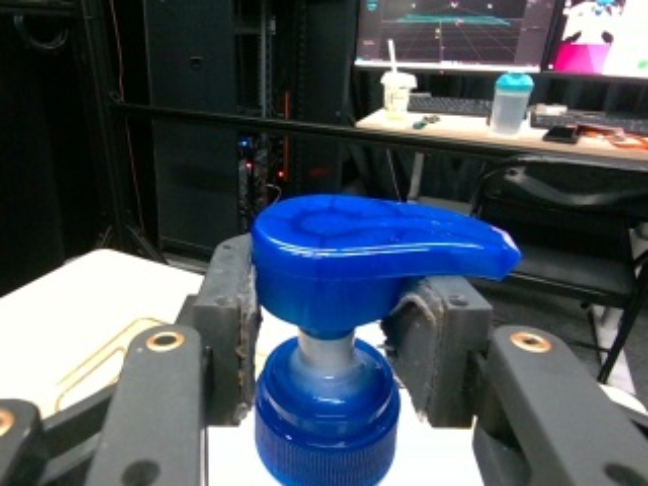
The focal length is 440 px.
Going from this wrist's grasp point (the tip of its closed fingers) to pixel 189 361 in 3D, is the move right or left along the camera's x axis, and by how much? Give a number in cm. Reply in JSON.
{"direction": "left", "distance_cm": 1.8}

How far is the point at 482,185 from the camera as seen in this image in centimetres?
110.7

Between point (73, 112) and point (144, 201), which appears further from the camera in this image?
point (144, 201)

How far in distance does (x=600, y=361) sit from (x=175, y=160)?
5.447ft

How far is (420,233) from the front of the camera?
8.9cm

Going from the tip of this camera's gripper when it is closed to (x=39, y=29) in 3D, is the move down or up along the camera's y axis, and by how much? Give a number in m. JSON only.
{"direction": "up", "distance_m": 0.653}

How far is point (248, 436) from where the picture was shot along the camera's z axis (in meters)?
0.422

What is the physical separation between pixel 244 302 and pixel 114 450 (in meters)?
0.033

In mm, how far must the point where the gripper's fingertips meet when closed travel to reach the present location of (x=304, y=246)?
31

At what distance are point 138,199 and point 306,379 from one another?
172.0cm

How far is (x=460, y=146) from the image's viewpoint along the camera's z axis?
3.565 ft

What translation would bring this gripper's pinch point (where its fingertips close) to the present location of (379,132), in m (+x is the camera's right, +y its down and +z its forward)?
(0.140, -0.287, 1.023)

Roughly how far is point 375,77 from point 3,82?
138.3 centimetres

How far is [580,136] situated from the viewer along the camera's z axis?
1189 millimetres

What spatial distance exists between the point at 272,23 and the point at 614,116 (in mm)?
1349

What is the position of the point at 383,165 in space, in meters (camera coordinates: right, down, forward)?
(0.272, -0.362, 2.077)

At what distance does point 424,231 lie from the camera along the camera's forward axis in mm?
89

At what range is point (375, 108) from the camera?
197.9 cm

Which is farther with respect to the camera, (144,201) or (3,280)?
(144,201)

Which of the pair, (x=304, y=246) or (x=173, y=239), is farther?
(x=173, y=239)

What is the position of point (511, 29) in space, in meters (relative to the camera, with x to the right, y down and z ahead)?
(0.584, -0.671, 1.429)

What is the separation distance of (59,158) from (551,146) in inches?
60.90

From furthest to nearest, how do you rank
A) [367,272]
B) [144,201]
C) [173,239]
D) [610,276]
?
[173,239]
[144,201]
[610,276]
[367,272]

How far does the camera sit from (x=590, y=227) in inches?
52.21

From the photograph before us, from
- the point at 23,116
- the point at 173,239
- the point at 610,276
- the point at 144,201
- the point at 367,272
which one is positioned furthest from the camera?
the point at 173,239

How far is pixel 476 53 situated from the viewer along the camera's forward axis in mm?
1481

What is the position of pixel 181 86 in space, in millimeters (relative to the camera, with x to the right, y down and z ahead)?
(-530, -582, 1587)
